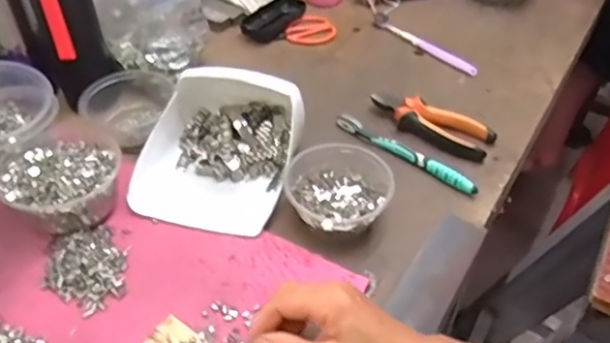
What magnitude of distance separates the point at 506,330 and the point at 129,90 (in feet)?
2.769

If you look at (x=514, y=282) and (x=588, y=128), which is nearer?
(x=514, y=282)

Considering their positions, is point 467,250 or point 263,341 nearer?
point 263,341

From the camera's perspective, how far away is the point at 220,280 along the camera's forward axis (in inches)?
21.02

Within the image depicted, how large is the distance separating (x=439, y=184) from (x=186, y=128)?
29.5cm

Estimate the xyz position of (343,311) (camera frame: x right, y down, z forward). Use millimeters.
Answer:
(26, 95, 394)

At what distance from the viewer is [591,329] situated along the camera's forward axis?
60.8 cm

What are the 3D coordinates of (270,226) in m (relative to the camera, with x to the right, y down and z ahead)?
(-0.034, 0.054, 0.574)

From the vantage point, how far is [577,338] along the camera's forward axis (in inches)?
24.59

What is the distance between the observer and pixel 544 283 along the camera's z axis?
1.006 meters

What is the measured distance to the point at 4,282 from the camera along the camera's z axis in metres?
0.536

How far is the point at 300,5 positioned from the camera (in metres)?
0.879

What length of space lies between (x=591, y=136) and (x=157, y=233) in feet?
4.971

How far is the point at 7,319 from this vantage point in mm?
502

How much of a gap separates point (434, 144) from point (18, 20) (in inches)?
19.63

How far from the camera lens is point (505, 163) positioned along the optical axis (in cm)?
66.0

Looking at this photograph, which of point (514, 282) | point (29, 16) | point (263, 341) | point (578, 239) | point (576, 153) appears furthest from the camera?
point (576, 153)

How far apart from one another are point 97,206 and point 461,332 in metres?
0.869

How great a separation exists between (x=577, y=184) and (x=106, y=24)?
120.7 cm

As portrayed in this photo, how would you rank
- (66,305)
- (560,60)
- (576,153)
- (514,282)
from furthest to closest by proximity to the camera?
(576,153)
(514,282)
(560,60)
(66,305)

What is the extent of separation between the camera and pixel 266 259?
0.549m

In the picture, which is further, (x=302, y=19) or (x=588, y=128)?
(x=588, y=128)

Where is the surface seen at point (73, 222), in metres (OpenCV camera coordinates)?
(-0.220, 0.048, 0.551)
